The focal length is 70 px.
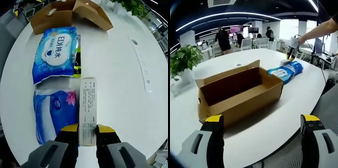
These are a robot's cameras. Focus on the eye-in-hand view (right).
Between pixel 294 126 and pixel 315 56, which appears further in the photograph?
pixel 315 56

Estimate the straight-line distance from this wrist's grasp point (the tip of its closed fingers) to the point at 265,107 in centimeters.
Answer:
14.4

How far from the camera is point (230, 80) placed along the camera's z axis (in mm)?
297

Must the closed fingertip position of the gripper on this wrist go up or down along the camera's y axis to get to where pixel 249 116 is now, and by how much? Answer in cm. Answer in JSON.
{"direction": "down", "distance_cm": 5.8}

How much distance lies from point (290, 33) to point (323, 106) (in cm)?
578.6

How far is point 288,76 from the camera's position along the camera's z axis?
14.98 inches

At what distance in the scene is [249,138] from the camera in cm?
17.4

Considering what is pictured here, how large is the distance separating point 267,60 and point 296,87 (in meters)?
0.431

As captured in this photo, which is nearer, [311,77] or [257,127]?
[257,127]

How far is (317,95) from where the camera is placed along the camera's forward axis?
0.898 feet

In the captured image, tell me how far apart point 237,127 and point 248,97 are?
0.463ft

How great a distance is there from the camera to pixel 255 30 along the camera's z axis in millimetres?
3225

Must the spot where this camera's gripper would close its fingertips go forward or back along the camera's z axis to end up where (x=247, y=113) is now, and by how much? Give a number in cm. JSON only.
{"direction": "forward", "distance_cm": 8.9}

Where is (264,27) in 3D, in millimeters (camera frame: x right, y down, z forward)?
(826, -5301, 5409)

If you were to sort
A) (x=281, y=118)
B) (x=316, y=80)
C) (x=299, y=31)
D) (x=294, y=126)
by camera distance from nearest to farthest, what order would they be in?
1. (x=294, y=126)
2. (x=281, y=118)
3. (x=316, y=80)
4. (x=299, y=31)

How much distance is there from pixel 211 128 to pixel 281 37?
6.234 m

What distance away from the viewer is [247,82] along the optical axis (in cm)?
34.5

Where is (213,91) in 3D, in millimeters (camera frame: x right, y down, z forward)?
(-166, 31, 272)

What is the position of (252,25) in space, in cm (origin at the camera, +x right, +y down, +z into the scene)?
(-32.6, -529.5, 517.3)

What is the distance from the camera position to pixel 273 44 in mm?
3505

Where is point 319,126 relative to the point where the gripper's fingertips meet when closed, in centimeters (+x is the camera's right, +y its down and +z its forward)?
(6.6, 0.5, -7.2)

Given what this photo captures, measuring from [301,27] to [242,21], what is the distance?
4.745 metres

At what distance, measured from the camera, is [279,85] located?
0.776ft

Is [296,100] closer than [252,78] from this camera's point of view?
Yes

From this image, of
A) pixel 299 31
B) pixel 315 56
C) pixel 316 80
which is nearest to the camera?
pixel 316 80

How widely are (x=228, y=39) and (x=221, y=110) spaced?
9.464ft

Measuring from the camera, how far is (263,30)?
5645mm
